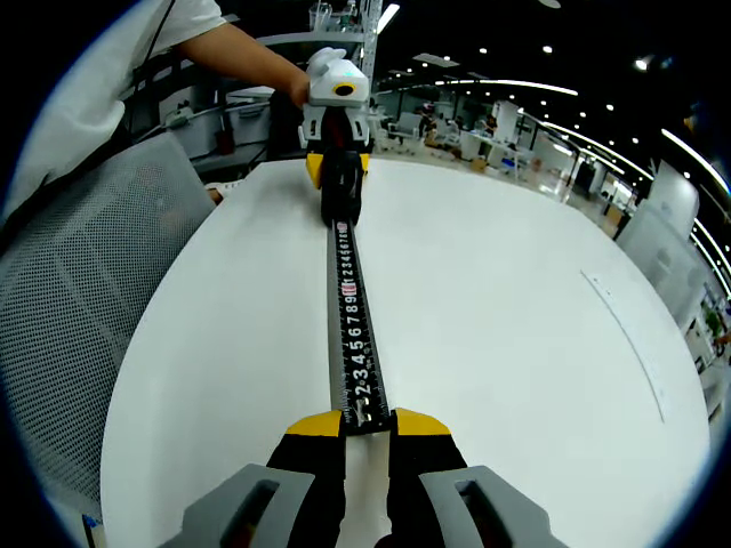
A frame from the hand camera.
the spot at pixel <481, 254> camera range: 27.5 cm
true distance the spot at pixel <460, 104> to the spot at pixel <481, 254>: 602.9 cm
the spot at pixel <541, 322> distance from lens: 19.5 cm
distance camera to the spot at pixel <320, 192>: 37.4 cm
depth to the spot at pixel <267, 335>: 16.1 cm
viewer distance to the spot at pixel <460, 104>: 406.6 cm
